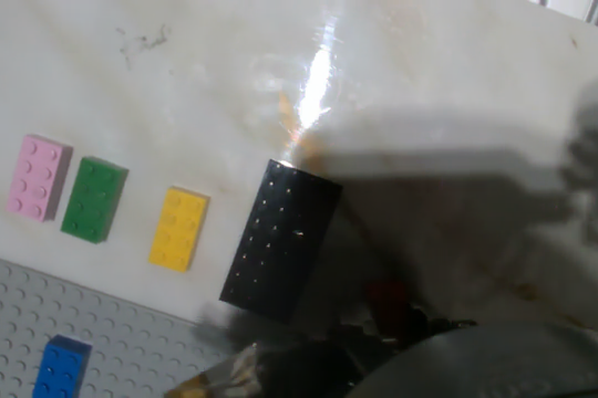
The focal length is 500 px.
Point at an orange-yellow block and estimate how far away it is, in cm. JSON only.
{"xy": [185, 205], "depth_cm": 23.1}
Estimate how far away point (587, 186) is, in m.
0.23
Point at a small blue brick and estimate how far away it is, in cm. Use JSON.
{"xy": [66, 353], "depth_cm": 24.3}
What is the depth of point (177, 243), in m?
0.23
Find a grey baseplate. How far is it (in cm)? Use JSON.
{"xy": [8, 305], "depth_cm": 24.9}
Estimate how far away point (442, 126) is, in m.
0.23
